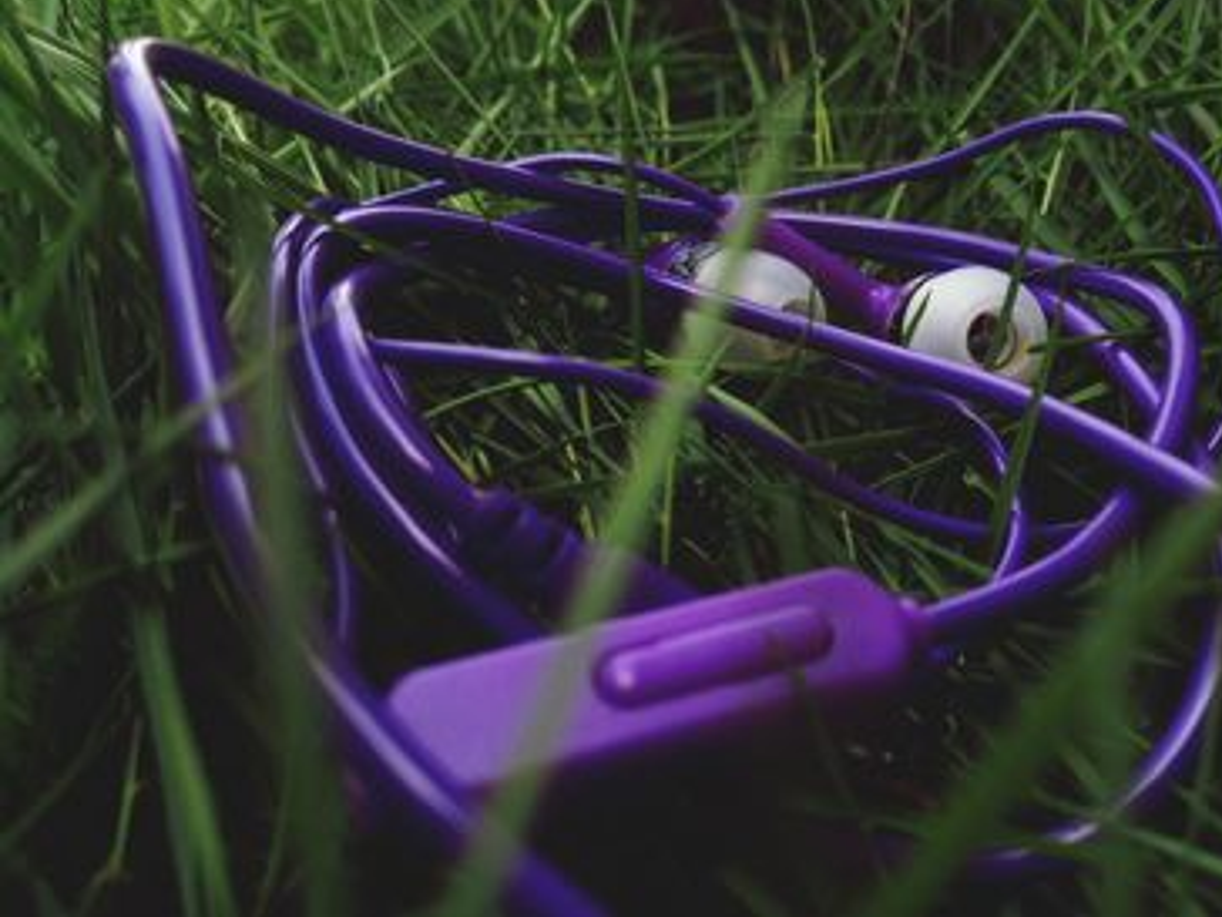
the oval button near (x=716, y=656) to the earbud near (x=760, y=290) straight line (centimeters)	6
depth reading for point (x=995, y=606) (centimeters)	15
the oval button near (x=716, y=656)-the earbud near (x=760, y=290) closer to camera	oval button
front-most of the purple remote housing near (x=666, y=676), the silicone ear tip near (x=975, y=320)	purple remote housing
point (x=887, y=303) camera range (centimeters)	19
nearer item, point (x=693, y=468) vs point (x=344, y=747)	point (x=344, y=747)
